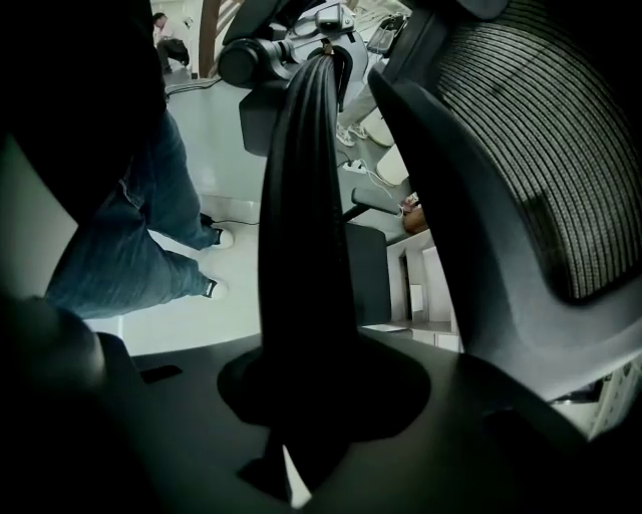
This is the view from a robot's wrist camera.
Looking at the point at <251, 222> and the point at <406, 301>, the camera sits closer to the point at <251, 222>.
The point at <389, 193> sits 130.8 cm from the camera.
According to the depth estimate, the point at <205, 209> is 89.5 cm from the camera.
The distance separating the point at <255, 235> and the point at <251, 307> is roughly 49.3 cm.
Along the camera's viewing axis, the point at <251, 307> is 89.9 cm out.
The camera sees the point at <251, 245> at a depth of 98.7 cm.
